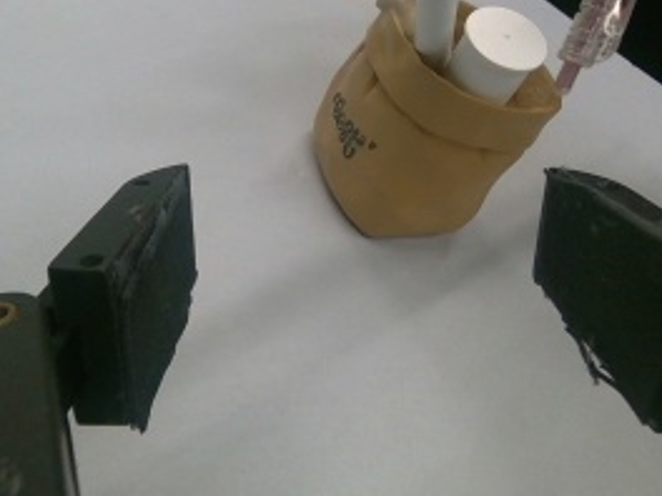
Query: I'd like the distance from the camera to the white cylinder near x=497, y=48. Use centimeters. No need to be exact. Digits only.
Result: 16
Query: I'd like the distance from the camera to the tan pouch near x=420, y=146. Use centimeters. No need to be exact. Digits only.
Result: 19
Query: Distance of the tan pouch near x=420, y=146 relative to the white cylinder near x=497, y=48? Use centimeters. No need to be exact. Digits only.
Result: 4
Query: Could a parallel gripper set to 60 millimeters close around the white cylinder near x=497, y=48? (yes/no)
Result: yes
